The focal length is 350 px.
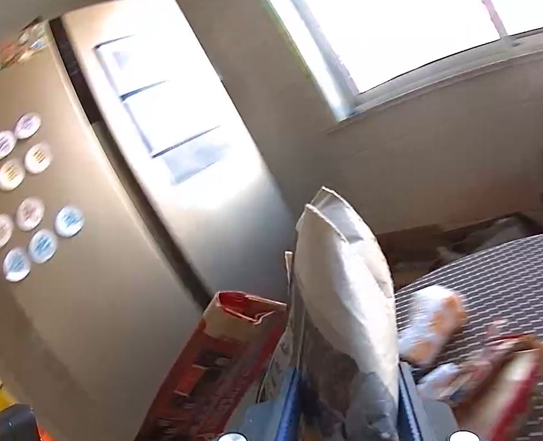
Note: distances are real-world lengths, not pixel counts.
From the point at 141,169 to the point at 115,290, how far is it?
327 mm

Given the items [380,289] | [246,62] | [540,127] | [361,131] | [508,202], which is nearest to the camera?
[380,289]

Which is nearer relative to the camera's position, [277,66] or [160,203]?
[160,203]

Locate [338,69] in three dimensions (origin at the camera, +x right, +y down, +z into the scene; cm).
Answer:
(25.5, -66.9, 139.6)

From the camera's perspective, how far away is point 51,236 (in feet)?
2.340

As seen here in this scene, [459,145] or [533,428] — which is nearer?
[533,428]

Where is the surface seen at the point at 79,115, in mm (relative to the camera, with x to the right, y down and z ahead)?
(-526, -301, 807)

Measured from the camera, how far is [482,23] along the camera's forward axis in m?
0.940

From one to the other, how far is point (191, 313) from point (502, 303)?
808mm

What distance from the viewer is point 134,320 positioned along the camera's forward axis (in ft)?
2.676

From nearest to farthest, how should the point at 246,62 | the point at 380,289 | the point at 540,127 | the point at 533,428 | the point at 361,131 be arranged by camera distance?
the point at 380,289 → the point at 533,428 → the point at 540,127 → the point at 361,131 → the point at 246,62

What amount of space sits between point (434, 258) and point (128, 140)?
1.208 metres

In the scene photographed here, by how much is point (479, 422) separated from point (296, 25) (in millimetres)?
1532

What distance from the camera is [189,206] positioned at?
991 mm

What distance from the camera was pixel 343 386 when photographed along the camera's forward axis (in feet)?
0.288

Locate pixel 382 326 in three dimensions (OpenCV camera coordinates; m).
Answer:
(0.032, 0.030, 0.093)

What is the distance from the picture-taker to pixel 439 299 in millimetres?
307

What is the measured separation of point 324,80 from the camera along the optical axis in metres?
1.365

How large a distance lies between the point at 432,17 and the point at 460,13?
0.114 meters

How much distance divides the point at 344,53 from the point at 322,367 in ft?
4.986

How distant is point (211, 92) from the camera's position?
1129 mm

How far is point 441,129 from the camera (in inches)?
43.35

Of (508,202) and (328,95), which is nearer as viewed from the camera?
(508,202)
